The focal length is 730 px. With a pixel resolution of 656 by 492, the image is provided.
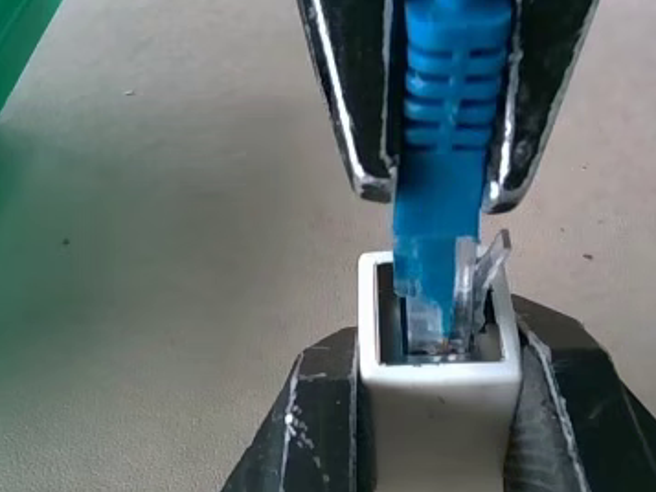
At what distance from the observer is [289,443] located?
6.8 centimetres

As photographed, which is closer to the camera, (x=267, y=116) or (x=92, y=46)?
(x=267, y=116)

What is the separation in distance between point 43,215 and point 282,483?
0.10 meters

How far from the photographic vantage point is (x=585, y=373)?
7.2cm

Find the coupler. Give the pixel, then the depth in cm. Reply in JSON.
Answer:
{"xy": [438, 432], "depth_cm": 8.4}

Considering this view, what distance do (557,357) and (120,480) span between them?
0.212 feet

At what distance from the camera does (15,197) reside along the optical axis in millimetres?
150

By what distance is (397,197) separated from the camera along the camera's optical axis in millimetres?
72

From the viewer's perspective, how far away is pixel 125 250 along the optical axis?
137mm

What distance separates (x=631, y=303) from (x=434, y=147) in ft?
0.23

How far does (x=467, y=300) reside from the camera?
0.08m

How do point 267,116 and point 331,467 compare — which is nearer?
point 331,467

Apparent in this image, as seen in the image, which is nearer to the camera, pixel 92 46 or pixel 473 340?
pixel 473 340

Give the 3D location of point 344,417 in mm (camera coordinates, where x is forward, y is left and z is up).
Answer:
(71, -2, -17)

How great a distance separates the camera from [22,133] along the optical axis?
0.17 meters

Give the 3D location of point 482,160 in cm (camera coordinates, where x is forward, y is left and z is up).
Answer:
(6.9, -1.5, 0.8)

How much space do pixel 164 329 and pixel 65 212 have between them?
3.9 centimetres

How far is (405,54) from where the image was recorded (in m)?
0.07
